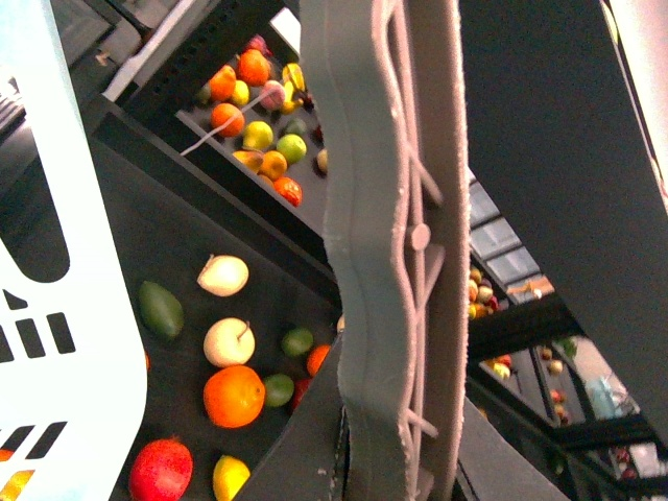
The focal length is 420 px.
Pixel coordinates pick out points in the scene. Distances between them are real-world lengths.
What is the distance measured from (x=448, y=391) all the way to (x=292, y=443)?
2.6cm

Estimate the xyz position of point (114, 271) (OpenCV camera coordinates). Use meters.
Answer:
(-0.115, 0.009, 0.218)

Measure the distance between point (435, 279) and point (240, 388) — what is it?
1.955 ft

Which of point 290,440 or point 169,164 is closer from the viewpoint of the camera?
point 290,440

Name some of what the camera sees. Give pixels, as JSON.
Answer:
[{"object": "yellow fruit", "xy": [230, 478]}]

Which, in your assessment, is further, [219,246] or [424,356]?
[219,246]

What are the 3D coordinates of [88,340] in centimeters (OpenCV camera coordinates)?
(-13.1, 4.6, 22.1)

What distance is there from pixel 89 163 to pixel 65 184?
0.049 feet

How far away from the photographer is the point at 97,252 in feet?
0.693

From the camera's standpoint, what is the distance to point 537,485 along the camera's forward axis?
0.199ft

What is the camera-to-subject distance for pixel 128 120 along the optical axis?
0.689m

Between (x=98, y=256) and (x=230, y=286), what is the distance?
510mm

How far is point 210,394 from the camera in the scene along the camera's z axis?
605mm

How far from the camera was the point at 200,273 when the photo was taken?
2.329ft

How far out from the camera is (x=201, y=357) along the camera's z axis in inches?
25.38

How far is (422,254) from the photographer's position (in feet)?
0.211

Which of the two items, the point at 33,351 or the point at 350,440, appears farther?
the point at 33,351

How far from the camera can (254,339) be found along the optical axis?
71.2cm
